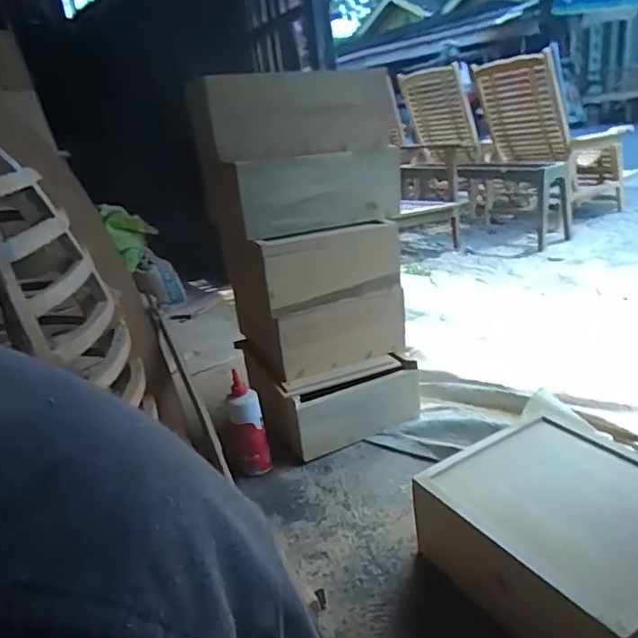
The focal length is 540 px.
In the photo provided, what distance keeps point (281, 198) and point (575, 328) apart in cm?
143.3

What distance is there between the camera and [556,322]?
207.9 centimetres

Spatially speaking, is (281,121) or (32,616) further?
(281,121)

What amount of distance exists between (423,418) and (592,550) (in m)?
0.583

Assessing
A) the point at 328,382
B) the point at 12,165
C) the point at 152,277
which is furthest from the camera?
the point at 152,277

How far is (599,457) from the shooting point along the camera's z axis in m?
0.832

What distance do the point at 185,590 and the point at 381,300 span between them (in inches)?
41.98

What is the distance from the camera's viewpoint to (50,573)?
0.359ft

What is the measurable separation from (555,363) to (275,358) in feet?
3.236

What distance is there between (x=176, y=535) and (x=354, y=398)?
3.362ft

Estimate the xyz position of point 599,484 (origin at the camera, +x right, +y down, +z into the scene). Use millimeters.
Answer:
(421, 248, 777)

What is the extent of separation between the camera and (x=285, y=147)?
42.46 inches

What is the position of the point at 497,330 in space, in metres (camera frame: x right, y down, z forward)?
(0.610, 0.038, 1.806)

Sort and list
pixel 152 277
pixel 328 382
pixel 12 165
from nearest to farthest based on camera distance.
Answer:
pixel 12 165 → pixel 328 382 → pixel 152 277

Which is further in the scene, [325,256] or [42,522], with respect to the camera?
[325,256]

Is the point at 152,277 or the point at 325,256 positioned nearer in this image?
the point at 325,256

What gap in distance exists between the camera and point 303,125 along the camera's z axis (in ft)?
3.468

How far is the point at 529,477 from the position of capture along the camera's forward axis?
80.5 centimetres

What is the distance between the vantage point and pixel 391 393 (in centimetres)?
114.7

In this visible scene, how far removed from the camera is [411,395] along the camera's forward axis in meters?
1.194

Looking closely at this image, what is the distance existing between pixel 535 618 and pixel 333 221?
0.815 meters

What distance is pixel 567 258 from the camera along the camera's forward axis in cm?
252.6

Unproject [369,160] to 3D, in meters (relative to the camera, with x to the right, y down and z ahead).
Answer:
(0.109, -0.331, 1.152)
